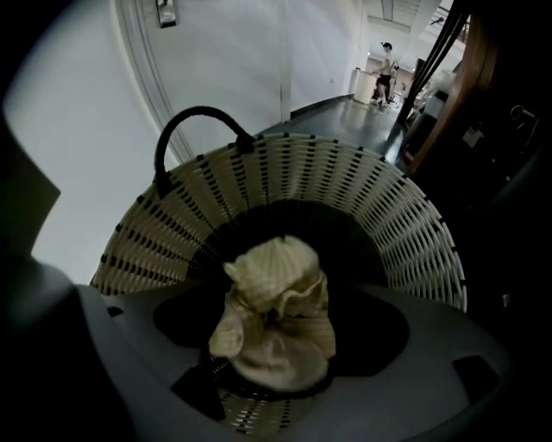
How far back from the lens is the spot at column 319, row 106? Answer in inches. 55.8 in.
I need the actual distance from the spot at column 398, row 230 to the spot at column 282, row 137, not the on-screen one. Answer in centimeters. 22.5 cm.
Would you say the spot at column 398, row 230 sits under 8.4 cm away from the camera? No.
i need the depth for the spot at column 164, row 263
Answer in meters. 0.147 m.
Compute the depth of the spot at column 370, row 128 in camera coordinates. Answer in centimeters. 115.5 cm.
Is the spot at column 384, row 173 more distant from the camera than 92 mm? Yes.
